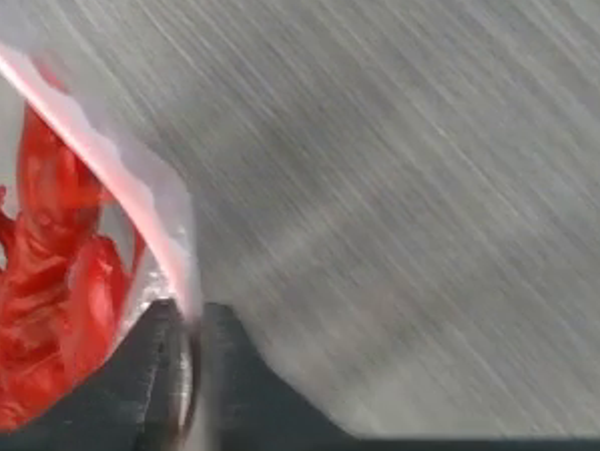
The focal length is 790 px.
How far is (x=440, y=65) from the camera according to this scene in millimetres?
366

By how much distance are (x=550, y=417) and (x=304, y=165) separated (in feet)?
0.500

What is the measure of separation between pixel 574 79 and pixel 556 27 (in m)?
0.025

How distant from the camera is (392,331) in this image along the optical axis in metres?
0.356

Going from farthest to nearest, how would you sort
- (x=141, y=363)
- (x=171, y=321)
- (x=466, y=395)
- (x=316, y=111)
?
(x=316, y=111), (x=466, y=395), (x=171, y=321), (x=141, y=363)

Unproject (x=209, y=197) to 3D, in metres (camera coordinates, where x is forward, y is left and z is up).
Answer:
(0.381, 0.044, 0.014)

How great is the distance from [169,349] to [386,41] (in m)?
0.278

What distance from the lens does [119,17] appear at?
40.3cm

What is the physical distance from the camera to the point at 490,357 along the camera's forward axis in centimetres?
34.7

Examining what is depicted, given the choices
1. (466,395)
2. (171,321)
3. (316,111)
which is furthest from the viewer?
(316,111)

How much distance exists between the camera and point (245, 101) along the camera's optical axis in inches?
15.07

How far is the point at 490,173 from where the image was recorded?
0.356m

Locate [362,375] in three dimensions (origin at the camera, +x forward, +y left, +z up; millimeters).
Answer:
(356, -27, -67)

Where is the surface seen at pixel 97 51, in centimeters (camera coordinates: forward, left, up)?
(40.3, 10.6, 9.2)

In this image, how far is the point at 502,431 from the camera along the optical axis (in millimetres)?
342

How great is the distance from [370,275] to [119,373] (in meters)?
0.265

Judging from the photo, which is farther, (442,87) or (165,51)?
(165,51)

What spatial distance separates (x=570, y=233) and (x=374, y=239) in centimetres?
8.2

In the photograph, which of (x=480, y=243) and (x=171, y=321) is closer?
(x=171, y=321)

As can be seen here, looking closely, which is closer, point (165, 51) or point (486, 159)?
point (486, 159)

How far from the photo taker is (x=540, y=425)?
0.339 metres

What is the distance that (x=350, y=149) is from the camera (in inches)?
14.56

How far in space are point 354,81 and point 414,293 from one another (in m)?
0.102
